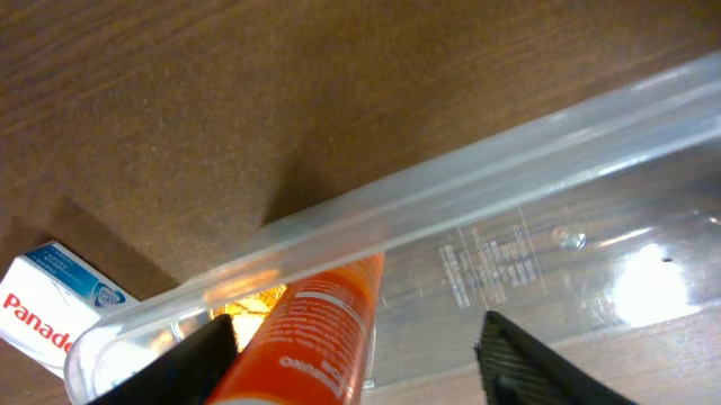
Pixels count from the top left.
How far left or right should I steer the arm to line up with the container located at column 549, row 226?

88 mm right.

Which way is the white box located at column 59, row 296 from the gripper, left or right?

Left.

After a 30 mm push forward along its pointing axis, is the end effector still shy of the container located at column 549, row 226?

Yep.

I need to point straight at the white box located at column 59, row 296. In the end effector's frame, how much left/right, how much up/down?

150 mm left, 49 mm down.

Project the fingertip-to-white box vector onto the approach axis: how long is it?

70 mm.

